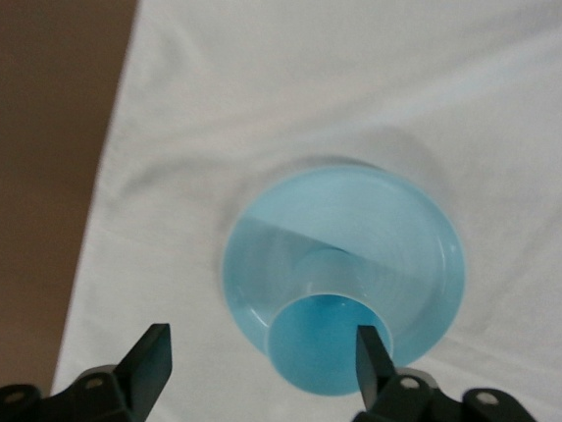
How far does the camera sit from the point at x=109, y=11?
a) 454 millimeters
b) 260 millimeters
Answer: b
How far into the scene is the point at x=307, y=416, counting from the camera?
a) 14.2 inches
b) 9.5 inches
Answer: a
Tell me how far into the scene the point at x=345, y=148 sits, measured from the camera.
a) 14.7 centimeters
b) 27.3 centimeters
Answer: b
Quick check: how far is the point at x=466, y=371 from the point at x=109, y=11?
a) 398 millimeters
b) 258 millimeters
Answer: a
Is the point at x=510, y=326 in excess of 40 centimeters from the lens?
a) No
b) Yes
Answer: a
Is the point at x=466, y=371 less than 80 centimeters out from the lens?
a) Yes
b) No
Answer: a
